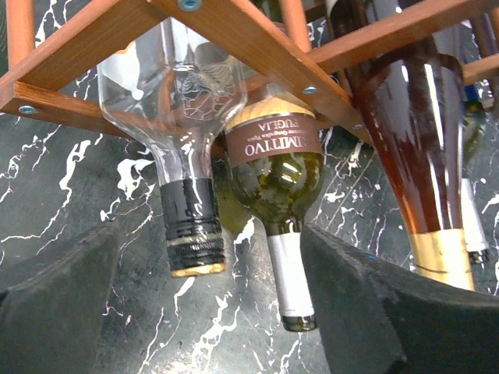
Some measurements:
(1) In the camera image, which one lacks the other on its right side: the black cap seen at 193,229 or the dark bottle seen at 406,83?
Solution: the dark bottle
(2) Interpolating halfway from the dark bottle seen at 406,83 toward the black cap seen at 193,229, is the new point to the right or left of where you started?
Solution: left
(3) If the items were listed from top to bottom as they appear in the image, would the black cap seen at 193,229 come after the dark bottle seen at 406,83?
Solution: yes
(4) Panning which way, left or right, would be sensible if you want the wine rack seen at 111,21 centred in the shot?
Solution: left
